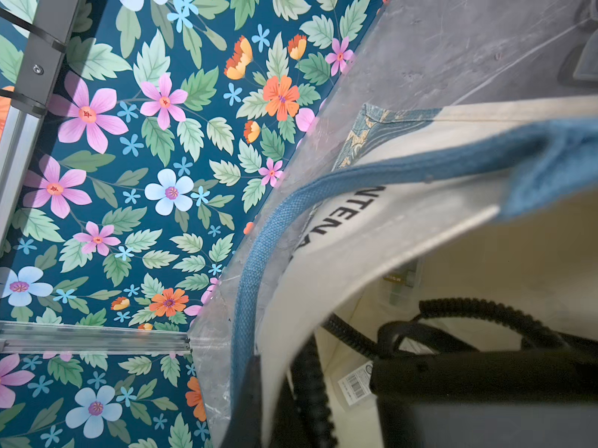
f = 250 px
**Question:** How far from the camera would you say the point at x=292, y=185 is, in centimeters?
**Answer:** ~49.8 cm

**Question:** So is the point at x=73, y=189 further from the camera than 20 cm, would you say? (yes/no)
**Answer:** yes

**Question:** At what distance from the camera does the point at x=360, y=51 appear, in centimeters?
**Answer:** ~48.7 cm

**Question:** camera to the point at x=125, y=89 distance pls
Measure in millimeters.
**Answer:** ~351 mm

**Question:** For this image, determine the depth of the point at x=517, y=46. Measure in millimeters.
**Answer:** ~317 mm

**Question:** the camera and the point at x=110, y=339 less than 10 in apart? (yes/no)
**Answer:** no

